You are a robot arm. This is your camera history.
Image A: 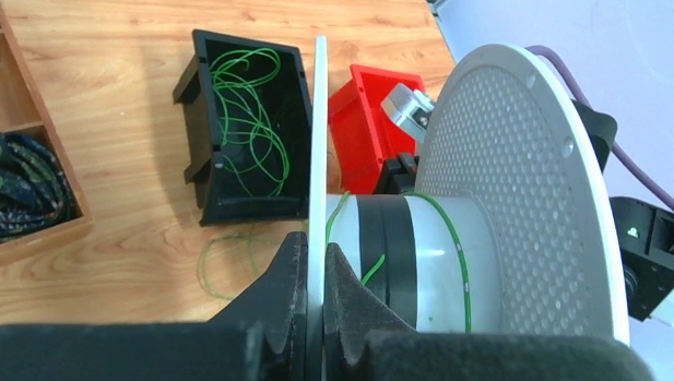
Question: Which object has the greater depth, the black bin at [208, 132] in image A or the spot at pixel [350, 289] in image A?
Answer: The black bin at [208, 132] in image A.

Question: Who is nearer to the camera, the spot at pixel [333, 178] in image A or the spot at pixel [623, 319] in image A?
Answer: The spot at pixel [623, 319] in image A.

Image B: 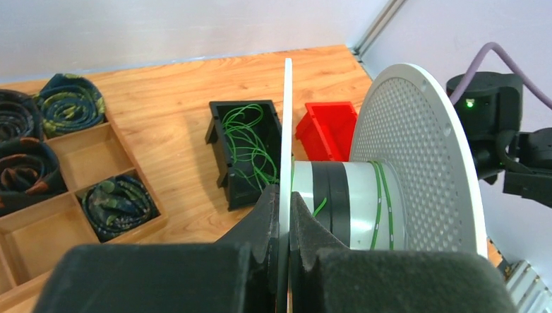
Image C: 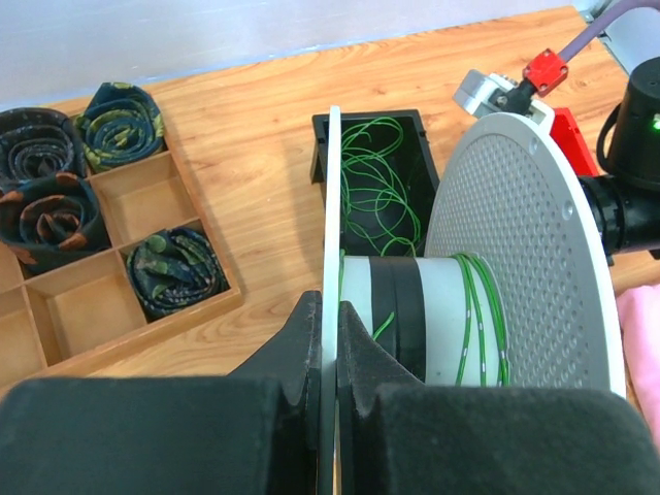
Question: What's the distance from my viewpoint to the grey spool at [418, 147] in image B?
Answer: Approximately 136 mm.

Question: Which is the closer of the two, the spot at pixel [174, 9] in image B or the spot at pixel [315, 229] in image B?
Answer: The spot at pixel [315, 229] in image B.

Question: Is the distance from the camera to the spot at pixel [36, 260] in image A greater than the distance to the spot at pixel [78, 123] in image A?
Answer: No.

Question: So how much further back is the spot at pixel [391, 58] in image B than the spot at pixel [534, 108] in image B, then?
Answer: Approximately 247 mm.

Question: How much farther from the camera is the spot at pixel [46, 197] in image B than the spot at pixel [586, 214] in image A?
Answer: 278 mm.

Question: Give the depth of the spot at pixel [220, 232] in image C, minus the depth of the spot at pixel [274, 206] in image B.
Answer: 377 mm.

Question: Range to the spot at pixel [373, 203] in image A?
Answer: Approximately 175 mm.

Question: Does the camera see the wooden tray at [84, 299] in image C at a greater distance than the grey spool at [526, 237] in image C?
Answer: Yes.

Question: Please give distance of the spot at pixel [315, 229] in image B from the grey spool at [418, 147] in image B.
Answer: Approximately 74 mm.

